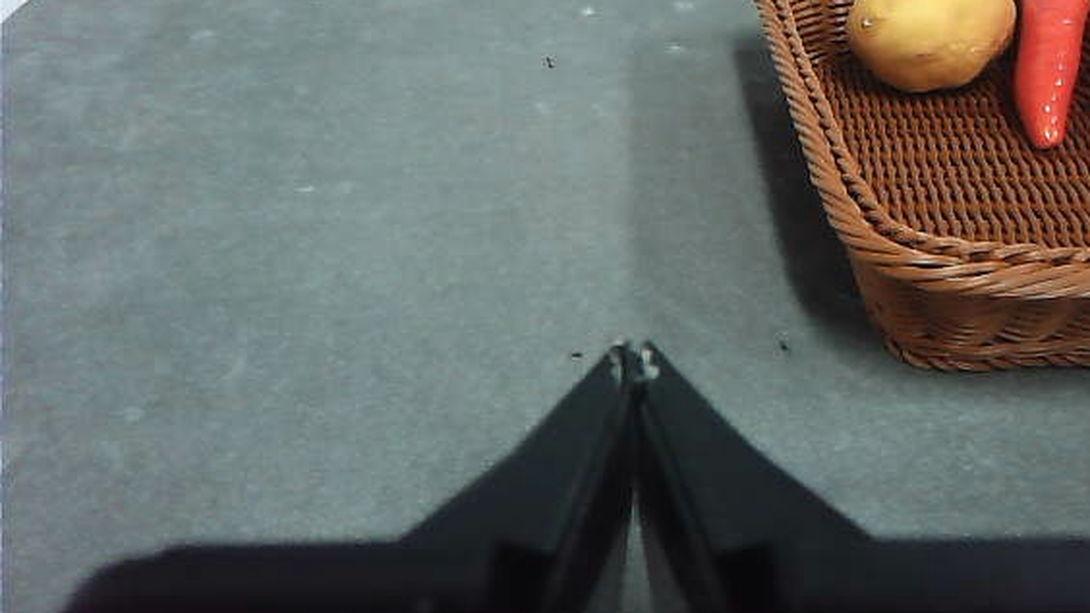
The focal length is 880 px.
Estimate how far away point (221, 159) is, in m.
0.41
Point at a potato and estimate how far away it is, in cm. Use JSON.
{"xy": [924, 24], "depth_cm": 41.9}
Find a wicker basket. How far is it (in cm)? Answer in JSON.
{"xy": [1002, 252], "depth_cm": 25.9}
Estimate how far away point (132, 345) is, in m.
0.31
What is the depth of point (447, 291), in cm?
33.6
